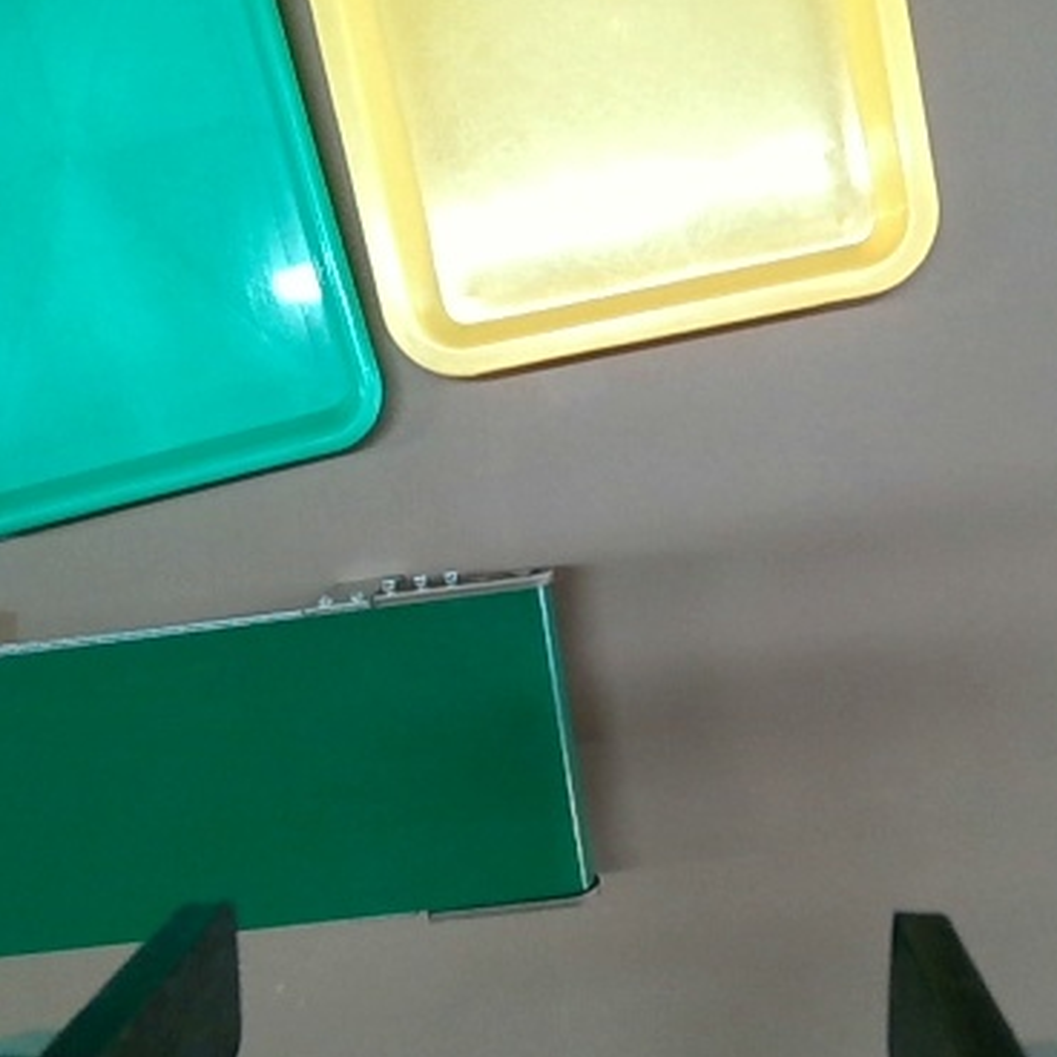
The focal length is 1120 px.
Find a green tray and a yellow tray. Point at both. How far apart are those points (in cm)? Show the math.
Green tray: pixel (12, 47), depth ~ 53.7 cm
Yellow tray: pixel (624, 84), depth ~ 53.3 cm
Difference across the image ~ 30.0 cm
Depth difference = 53.7 - 53.3 = 0.4 cm
Total distance = sqrt(difference across the image**2 + depth difference**2) = sqrt(30.0**2 + 0.4**2) = 30.0 cm
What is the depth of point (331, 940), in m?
0.61
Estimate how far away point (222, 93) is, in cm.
53.8
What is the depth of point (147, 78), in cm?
53.8
